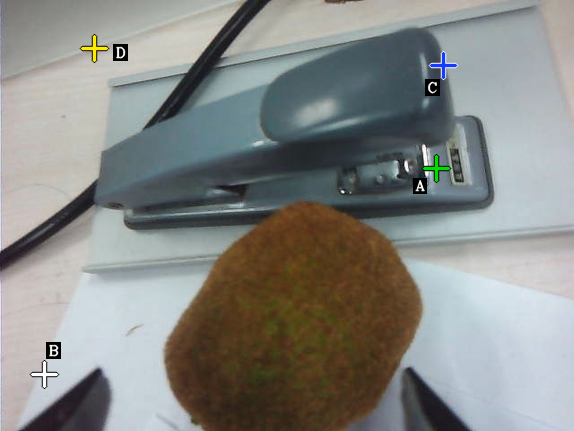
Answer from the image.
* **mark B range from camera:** 160mm.
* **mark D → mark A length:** 181mm.
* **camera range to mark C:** 94mm.
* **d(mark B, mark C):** 177mm.
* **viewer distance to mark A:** 133mm.
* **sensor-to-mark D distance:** 210mm.
